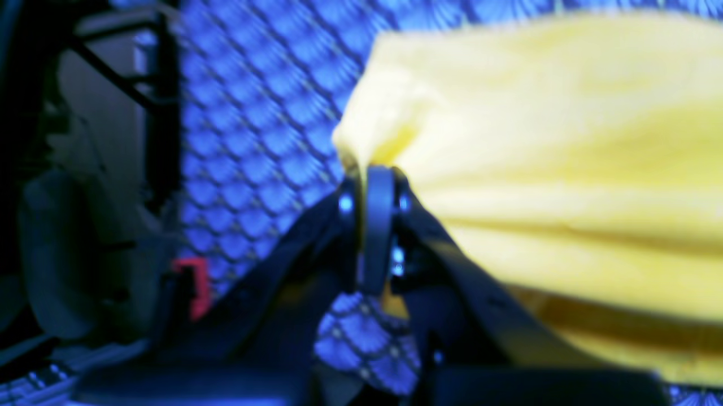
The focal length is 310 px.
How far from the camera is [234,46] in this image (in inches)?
8.86

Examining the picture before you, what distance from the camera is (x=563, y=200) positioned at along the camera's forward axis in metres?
0.135

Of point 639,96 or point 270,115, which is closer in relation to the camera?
point 639,96

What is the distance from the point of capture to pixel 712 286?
0.114 meters

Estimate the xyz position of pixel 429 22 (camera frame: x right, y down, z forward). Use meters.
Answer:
(0.032, -0.096, 0.159)

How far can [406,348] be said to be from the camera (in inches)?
6.83

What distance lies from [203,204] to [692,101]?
0.957 feet

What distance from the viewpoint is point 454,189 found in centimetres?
14.9

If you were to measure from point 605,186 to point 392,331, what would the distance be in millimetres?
128

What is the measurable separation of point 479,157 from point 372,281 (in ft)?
0.271

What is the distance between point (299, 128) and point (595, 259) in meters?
0.175

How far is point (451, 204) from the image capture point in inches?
5.90

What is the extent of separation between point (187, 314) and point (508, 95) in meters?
0.266

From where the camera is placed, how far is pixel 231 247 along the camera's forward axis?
0.236m

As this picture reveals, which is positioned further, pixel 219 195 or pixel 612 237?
pixel 219 195

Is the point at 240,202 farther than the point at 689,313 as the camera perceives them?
Yes

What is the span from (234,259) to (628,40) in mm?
260

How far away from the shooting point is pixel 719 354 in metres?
0.114

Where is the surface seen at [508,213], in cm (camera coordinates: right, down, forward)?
(6.5, 0.3, 14.2)

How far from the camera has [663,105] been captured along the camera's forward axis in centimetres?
11.7

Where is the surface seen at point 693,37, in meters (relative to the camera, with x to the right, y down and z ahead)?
(0.120, -0.062, 0.110)
